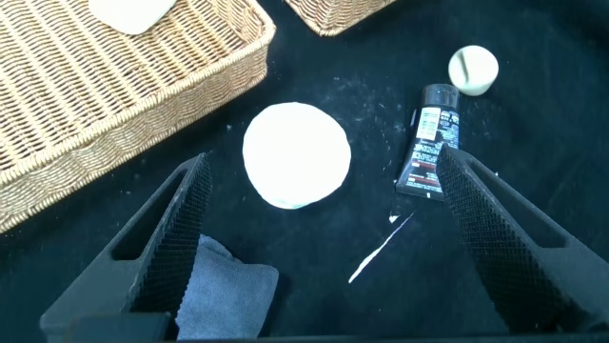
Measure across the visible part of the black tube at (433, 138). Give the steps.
Real size ~ 12.8 cm
Endpoints: (420, 196), (446, 84)
Size in the image = sqrt((446 - 420)**2 + (196 - 84)**2) = 115 px
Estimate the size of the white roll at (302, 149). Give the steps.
Real size ~ 10.5 cm
Endpoints: (246, 171), (345, 133)
Size in the image = sqrt((345 - 246)**2 + (171 - 133)**2) = 106 px
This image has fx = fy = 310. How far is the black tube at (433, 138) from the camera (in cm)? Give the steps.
Depth = focal length * real size / size in the image = 310 * 12.8 / 115 = 34.5 cm
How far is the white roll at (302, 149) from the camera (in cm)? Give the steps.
Depth = focal length * real size / size in the image = 310 * 10.5 / 106 = 30.7 cm
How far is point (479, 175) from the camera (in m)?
0.098
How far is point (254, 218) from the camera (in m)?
0.301
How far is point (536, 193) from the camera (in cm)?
37.4
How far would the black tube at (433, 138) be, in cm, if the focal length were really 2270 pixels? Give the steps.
Depth = focal length * real size / size in the image = 2270 * 12.8 / 115 = 252.7 cm
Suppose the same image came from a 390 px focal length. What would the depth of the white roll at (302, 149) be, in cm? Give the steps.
Depth = focal length * real size / size in the image = 390 * 10.5 / 106 = 38.6 cm
